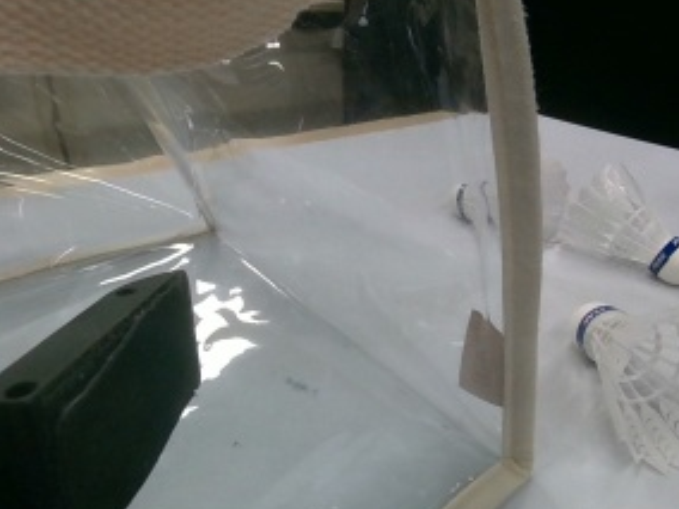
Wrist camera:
Q1. Work out which of the surface at (247,290) and the surface at (359,493) is closer to the camera.
A1. the surface at (359,493)

Q2. 0.4 m: is the surface at (400,409) farther than that from the camera?
A2. no

Q3. Depth of the surface at (374,460) from the viewer?
A3. roughly 0.186 m

Q4. How far would I have to move to get from the surface at (359,493) to the surface at (374,460) in a straight line?
A4. roughly 0.015 m

Q5. Which sits further from the lens, the surface at (175,471) or the surface at (180,383)?
A5. the surface at (175,471)

Q6. How long would a straight line from the surface at (400,409) to the surface at (180,383) be?
A6. roughly 0.140 m

Q7. Less than 0.33 m from the camera: is that where the surface at (190,503) is?
A7. yes

